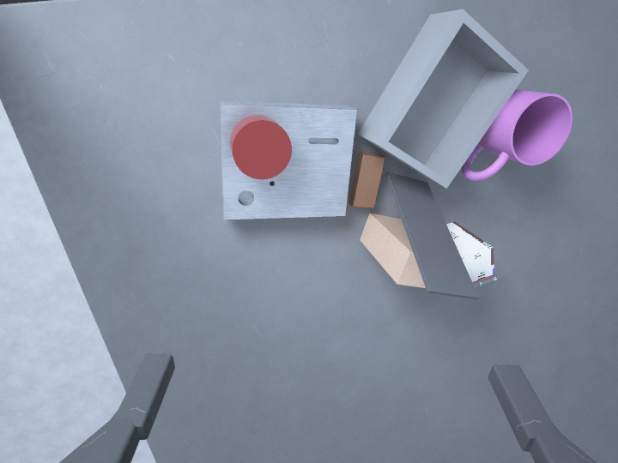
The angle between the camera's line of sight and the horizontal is 62 deg.
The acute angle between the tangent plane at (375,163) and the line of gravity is 90 deg.
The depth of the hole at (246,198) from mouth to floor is 0.01 meters.
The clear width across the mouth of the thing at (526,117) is 0.07 meters.
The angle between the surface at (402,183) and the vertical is 25 deg.
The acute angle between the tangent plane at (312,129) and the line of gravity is 90 deg.
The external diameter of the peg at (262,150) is 0.05 meters.
